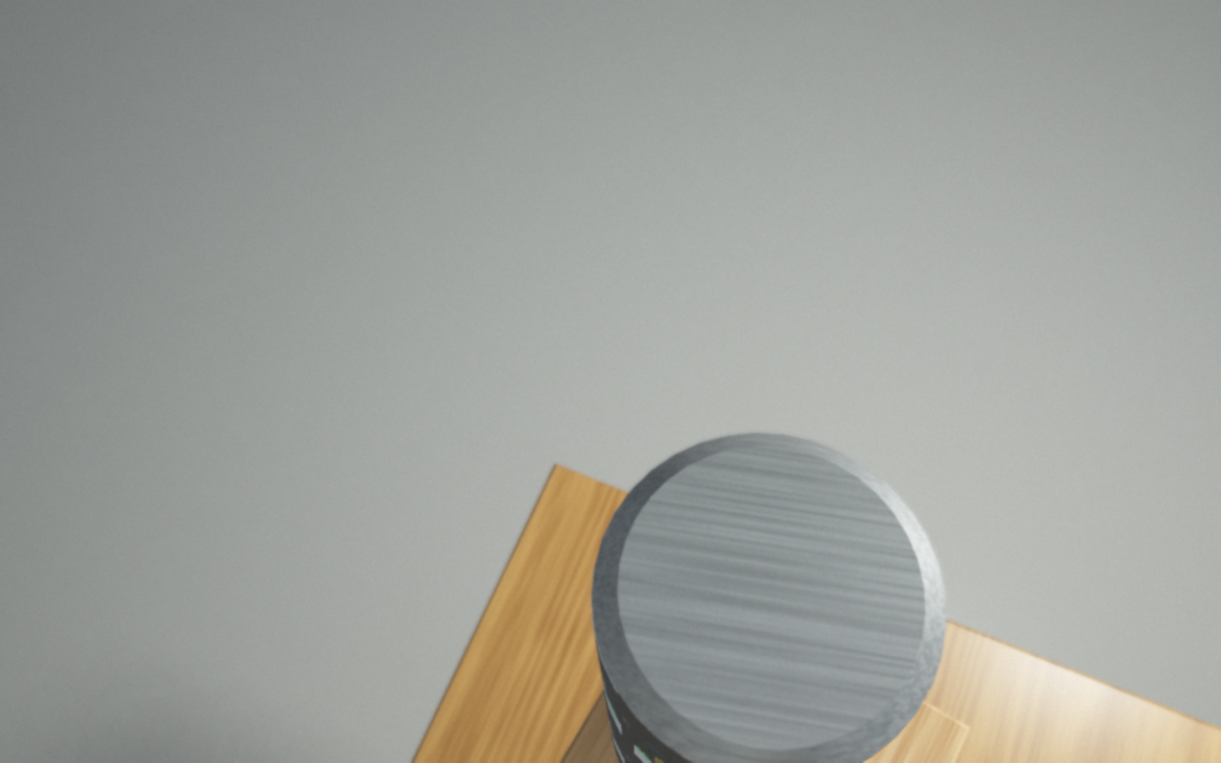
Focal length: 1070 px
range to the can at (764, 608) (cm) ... 15.6
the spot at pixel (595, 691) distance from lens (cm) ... 54.6
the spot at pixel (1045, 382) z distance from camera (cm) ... 128.5
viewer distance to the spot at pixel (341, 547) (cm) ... 121.6
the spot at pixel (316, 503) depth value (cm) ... 124.0
